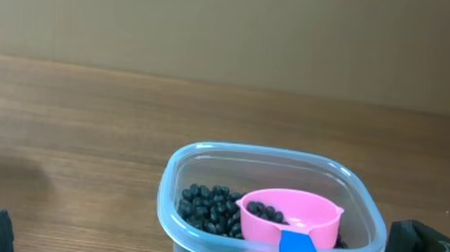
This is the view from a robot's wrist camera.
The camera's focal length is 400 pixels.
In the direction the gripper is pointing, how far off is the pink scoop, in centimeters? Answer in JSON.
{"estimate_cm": 17.5}

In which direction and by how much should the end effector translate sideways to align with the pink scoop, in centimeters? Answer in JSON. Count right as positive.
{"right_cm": 8.3}

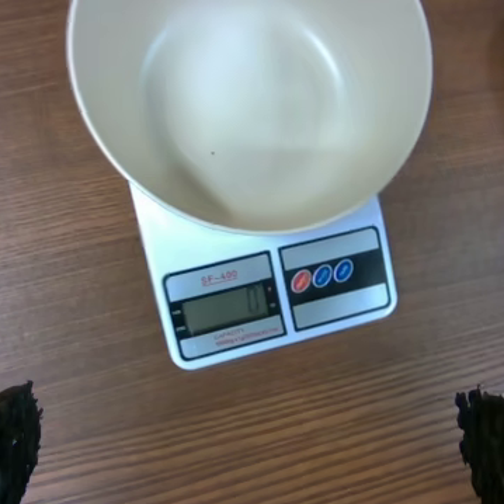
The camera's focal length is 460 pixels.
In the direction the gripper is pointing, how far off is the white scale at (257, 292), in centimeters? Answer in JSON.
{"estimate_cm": 17.5}

